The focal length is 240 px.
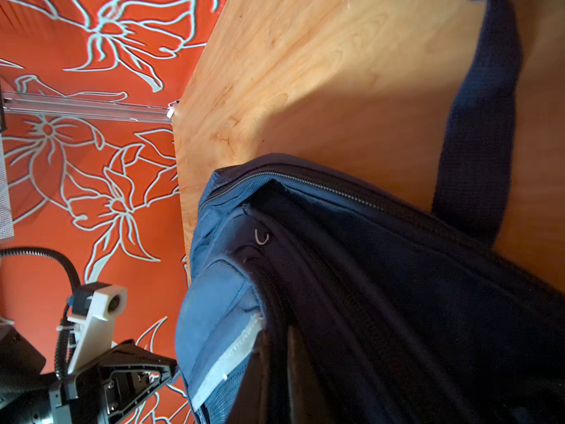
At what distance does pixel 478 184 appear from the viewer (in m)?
0.096

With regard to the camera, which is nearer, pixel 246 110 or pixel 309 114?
pixel 309 114

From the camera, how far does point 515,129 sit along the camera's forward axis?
3.50 inches

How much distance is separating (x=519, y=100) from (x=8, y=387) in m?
0.467

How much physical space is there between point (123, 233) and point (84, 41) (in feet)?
1.439

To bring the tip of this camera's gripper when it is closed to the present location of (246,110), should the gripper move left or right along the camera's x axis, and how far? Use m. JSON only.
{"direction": "left", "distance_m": 0.041}

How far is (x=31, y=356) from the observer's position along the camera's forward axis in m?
0.282

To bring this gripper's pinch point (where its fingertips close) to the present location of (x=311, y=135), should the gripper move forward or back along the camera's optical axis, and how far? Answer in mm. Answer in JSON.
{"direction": "forward", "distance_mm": 90}

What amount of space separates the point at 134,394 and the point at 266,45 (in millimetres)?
390

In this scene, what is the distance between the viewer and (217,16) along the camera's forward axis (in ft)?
1.167

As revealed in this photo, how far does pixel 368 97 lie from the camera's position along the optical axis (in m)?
0.139

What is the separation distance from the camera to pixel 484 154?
9.4cm

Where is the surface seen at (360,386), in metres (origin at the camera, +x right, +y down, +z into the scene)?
(0.024, 0.050, 0.075)

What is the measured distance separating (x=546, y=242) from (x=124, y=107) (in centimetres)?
80.9

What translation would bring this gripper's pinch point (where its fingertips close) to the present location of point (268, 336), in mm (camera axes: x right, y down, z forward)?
(-3, -5, -8)

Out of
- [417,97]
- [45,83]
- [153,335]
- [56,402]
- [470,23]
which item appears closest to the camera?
[470,23]

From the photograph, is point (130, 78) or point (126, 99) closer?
point (130, 78)

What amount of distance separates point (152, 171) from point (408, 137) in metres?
0.735

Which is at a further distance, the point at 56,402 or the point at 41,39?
the point at 41,39

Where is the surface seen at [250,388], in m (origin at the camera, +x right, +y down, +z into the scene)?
(-0.009, 0.045, 0.065)

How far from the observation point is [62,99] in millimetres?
565

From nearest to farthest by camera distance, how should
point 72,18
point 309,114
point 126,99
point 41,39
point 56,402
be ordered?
point 309,114, point 56,402, point 72,18, point 41,39, point 126,99

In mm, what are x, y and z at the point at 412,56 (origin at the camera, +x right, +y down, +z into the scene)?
(64, -73, 117)

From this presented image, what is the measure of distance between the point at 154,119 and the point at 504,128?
2.577 feet

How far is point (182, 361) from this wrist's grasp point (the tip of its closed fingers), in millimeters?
108

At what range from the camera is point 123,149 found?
2.159 ft

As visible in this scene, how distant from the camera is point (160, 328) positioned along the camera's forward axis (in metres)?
0.717
